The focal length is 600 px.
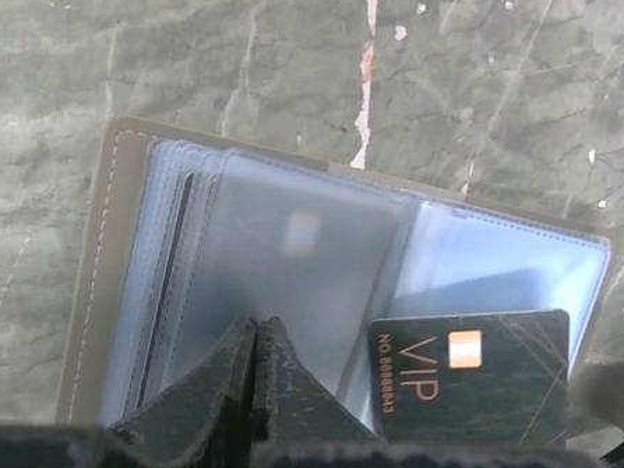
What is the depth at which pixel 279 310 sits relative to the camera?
0.535ft

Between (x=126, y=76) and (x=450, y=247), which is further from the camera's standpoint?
(x=450, y=247)

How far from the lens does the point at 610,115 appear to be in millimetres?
201

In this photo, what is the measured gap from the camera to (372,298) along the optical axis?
171 millimetres

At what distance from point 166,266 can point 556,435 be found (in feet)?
0.390

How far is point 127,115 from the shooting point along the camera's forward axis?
0.143 meters

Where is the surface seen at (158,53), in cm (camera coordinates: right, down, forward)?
(-3.7, -4.3, 14.3)

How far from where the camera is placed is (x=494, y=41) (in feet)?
0.583

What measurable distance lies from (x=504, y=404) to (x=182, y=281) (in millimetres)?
96

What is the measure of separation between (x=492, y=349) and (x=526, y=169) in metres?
0.060

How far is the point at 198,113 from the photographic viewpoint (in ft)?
0.489

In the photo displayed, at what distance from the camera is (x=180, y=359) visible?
15.8cm

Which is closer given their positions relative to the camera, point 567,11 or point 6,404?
point 6,404

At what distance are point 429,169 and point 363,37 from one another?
0.042 metres

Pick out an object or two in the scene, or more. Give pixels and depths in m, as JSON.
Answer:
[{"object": "black credit card", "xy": [471, 365], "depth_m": 0.168}, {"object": "card holder", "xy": [112, 267], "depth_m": 0.149}]

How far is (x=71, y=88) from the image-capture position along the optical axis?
0.137 m

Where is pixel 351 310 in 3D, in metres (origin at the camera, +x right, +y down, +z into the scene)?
(0.011, 0.022, 0.170)

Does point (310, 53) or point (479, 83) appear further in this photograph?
point (479, 83)
